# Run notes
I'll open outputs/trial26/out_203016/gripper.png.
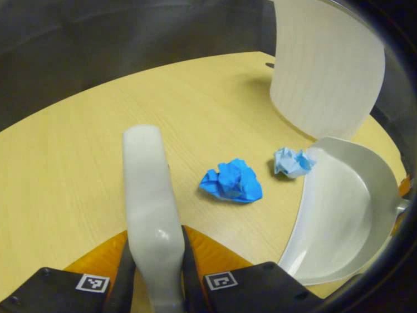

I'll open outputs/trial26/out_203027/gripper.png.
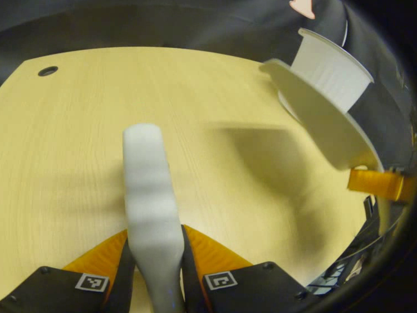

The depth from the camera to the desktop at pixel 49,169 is 0.172 meters.
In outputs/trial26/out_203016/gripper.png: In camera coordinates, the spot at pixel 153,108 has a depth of 0.270 meters.
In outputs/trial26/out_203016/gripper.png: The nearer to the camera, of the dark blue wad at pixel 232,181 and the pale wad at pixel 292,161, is the dark blue wad.
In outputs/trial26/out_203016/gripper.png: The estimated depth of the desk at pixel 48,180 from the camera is 0.156 meters.
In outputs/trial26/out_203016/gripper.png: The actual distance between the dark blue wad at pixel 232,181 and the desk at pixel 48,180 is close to 0.224 meters.
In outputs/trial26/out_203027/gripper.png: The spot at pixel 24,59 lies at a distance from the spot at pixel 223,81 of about 0.656 meters.
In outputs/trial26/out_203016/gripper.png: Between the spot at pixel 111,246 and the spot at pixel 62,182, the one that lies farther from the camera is the spot at pixel 62,182.
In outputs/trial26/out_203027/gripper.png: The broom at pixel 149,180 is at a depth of 0.122 meters.
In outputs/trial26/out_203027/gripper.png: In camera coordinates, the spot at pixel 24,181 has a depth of 0.143 meters.
